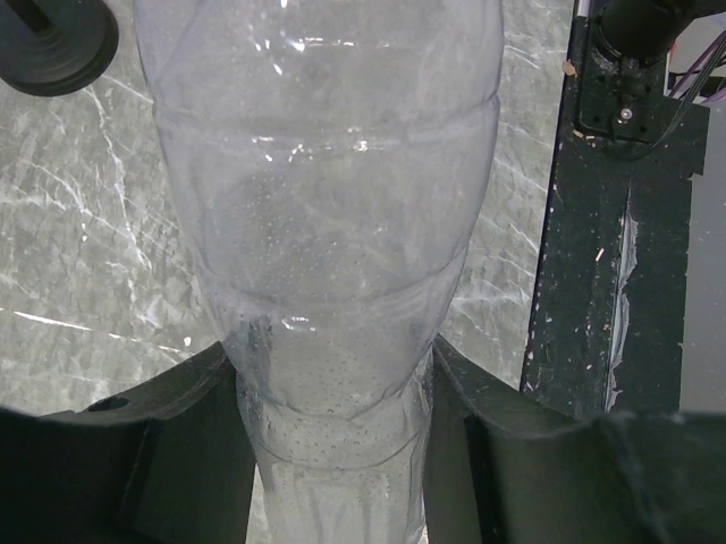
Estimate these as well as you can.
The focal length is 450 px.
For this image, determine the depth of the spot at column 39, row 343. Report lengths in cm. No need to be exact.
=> 34
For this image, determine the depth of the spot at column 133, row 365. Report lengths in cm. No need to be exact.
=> 33
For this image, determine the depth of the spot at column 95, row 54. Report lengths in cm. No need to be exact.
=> 38
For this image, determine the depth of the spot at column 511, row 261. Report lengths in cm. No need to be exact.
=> 36
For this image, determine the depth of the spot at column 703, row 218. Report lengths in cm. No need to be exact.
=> 36
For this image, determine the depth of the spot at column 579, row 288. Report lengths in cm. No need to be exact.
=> 35
